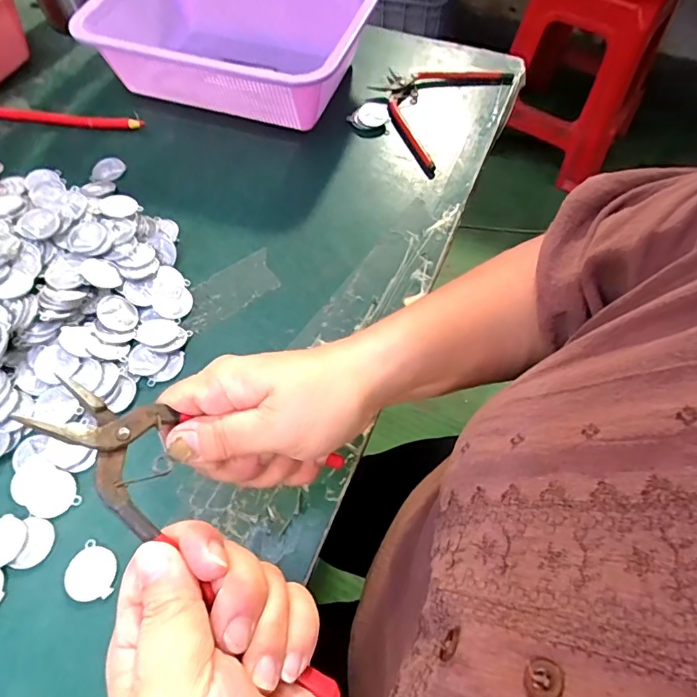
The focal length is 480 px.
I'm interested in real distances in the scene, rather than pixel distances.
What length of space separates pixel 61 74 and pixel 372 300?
0.45 meters

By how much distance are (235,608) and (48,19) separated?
2.227ft

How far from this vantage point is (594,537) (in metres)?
0.18

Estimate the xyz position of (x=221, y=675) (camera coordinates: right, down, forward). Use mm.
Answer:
(-41, 107, 157)

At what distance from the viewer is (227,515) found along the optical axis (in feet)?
1.00

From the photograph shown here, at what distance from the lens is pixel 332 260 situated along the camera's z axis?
0.40 m

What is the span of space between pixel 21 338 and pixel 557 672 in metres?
0.37

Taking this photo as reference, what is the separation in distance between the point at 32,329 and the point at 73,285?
0.138 ft

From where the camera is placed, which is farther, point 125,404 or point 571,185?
point 571,185

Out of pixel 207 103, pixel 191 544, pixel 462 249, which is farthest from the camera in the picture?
pixel 462 249

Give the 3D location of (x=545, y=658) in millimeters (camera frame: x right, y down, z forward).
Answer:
(69, 109, 169)

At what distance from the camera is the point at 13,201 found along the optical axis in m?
0.38

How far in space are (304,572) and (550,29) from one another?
142.8 centimetres

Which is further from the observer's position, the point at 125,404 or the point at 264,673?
the point at 125,404

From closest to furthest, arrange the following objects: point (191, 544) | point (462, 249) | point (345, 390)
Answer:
point (191, 544) → point (345, 390) → point (462, 249)

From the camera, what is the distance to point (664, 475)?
0.559ft

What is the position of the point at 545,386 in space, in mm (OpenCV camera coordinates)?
(94, 18, 229)

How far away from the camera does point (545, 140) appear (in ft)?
4.49

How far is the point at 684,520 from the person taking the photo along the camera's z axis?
161 mm

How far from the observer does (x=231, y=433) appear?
0.21m

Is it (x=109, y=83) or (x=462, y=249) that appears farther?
(x=462, y=249)

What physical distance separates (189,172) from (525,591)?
437 millimetres

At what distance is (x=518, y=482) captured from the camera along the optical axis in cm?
21.1
